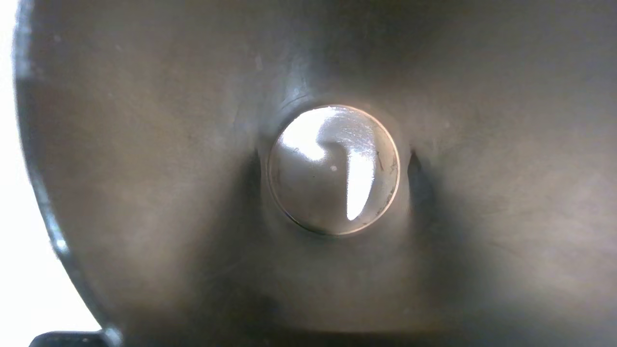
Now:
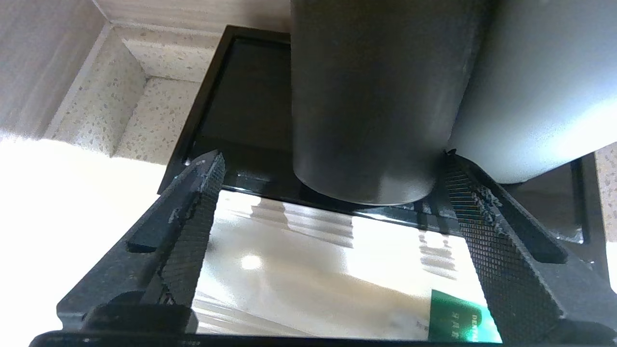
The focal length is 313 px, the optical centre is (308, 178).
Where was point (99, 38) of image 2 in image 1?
out of view
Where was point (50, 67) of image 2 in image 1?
out of view
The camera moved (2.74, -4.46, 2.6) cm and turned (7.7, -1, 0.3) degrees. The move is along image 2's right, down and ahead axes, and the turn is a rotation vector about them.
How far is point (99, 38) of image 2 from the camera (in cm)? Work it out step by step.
In image 1: out of view, so can't triangulate
Depth by eye ≈ 22.4 cm
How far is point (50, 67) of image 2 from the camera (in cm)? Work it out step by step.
In image 1: out of view, so can't triangulate
Depth by eye ≈ 19.4 cm
